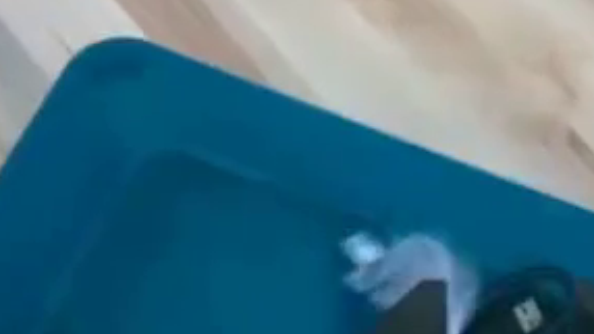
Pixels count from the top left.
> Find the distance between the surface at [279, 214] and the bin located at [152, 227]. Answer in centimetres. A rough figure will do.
5
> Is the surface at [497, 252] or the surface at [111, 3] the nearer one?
surface at [497, 252]
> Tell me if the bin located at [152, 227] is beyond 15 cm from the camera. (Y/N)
Y.
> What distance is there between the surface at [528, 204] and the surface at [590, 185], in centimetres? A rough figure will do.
9
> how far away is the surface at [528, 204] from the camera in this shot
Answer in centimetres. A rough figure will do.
23
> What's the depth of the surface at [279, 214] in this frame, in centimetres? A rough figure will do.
29
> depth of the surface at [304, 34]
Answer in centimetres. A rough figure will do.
33
